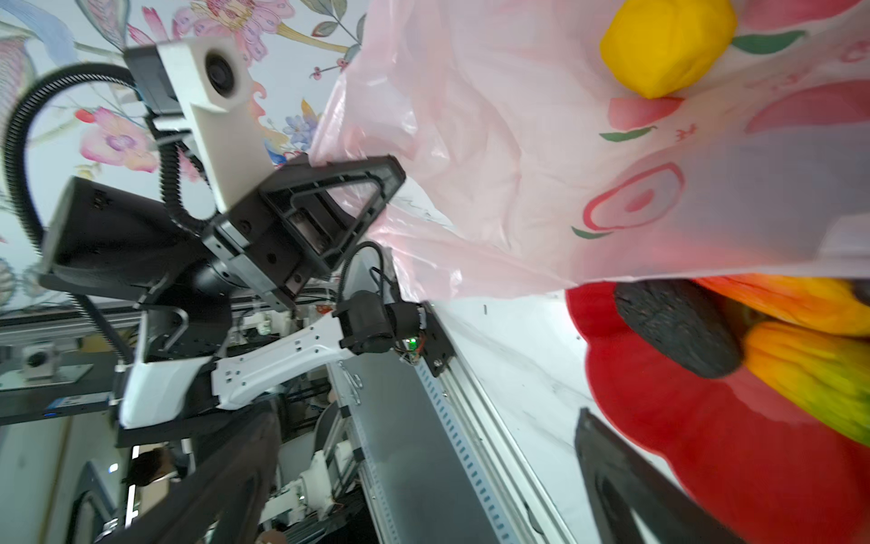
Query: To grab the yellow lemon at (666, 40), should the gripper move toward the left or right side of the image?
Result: right
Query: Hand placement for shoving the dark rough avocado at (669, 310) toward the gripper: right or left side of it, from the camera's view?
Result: right
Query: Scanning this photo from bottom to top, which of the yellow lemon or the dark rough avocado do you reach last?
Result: the yellow lemon
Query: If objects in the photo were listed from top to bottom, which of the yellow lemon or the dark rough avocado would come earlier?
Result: the yellow lemon
